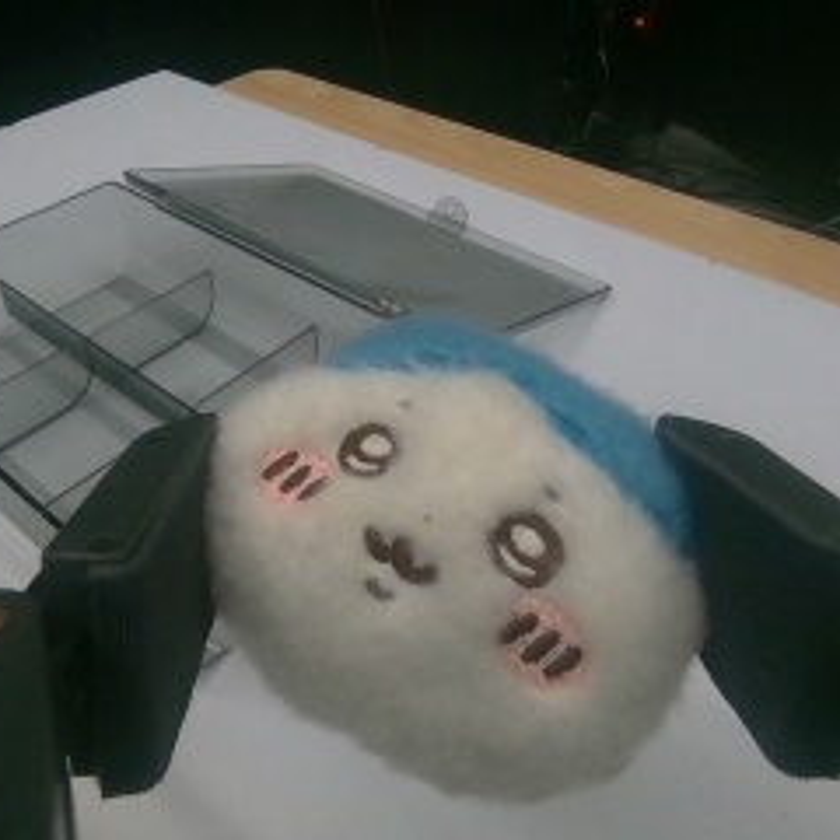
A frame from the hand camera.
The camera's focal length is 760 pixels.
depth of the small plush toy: 71 mm.
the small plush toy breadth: 55 mm.
